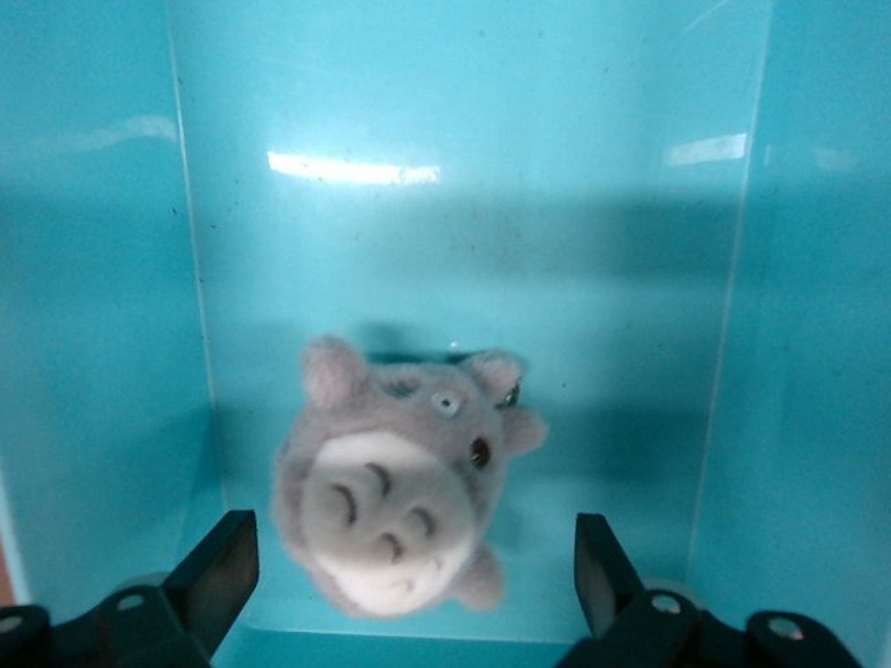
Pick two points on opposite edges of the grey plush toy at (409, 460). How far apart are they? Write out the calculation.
True span ≈ 8.5 cm
Edge pixels: (395, 617), (418, 365)
Span in the image = √((418 − 395)² + (617 − 365)²) = 253 px
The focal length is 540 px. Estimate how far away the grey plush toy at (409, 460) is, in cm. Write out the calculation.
Depth = focal length × true span ÷ span in the image = 540 × 8.5 ÷ 253 = 18.1 cm
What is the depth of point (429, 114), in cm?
20.4
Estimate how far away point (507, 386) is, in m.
0.22
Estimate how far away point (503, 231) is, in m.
0.21
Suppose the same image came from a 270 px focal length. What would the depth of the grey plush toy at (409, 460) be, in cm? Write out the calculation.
Depth = focal length × true span ÷ span in the image = 270 × 8.5 ÷ 253 = 9.1 cm
